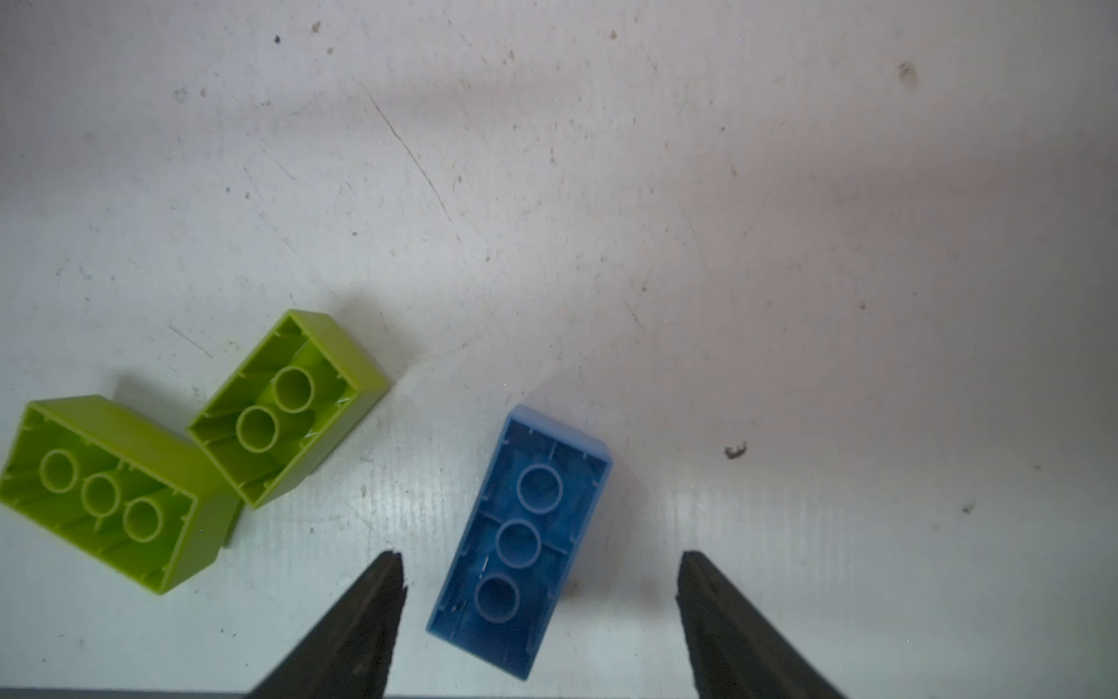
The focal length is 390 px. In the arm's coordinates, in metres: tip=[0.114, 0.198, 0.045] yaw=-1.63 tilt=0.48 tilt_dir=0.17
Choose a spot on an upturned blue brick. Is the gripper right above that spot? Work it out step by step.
Upturned blue brick: at (520, 544)
Where the gripper would land: (541, 535)
Error right in the image ≈ -0.006 m
Error up in the image ≈ -0.002 m
Image right, in the arm's axes = (cos(yaw), sin(yaw)) = (cos(-1.63), sin(-1.63)) = (-0.059, -0.998)
Image up, in the arm's axes = (-sin(yaw), cos(yaw)) = (0.998, -0.059)
Move = error right × image right + error up × image up = -0.006 × (-0.059, -0.998) + (-0.002) × (0.998, -0.059) = (-0.002, 0.006) m
New position = tip + move = (0.114, 0.198) + (-0.002, 0.006) = (0.112, 0.204) m
Length of the move = √((-0.002)² + 0.006²) = 0.006 m
Lined up (within 0.02 m)? 0.006 < 0.02, so yes
